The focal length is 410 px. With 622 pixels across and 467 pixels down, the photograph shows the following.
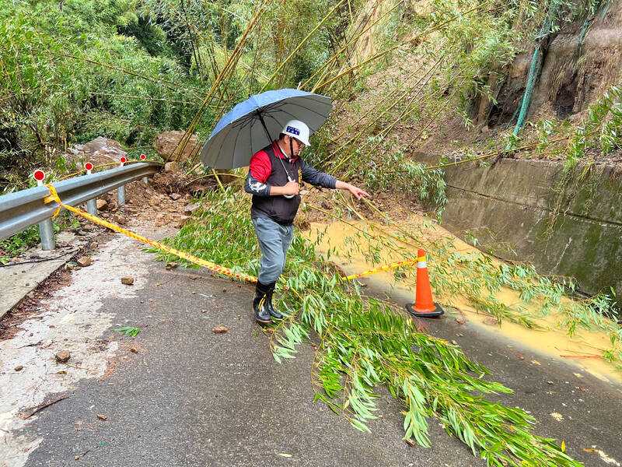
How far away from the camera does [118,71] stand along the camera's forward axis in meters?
7.68

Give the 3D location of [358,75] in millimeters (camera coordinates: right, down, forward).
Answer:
(813, -2678, 6992)

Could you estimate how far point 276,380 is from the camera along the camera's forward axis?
2.51 meters

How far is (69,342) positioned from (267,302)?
1.36 m

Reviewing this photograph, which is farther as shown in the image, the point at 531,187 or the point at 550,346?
the point at 531,187

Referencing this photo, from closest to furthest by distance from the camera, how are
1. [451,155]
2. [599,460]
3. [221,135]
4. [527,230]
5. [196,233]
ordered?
[599,460], [221,135], [196,233], [527,230], [451,155]

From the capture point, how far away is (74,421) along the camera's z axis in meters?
1.94

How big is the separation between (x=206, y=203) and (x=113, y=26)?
17979 mm

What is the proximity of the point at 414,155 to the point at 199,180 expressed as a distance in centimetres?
515

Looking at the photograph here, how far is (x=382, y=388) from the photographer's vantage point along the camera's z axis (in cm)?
259

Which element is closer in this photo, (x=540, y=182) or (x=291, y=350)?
(x=291, y=350)

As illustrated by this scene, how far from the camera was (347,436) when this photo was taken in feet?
6.84

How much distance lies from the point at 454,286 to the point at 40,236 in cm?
434

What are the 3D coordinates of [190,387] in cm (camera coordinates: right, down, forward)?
(-68, 87, 234)

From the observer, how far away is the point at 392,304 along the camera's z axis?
159 inches

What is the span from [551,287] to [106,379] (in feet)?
15.2

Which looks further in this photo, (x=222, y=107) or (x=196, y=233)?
(x=222, y=107)

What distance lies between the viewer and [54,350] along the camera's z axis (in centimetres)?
249

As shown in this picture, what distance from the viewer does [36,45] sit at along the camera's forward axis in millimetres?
5602

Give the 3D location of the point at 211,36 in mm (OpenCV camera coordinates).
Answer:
(-1860, -3654, 7652)

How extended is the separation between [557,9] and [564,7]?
0.31 m

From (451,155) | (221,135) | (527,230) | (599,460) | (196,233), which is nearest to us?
(599,460)

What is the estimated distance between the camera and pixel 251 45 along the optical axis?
7.68 m
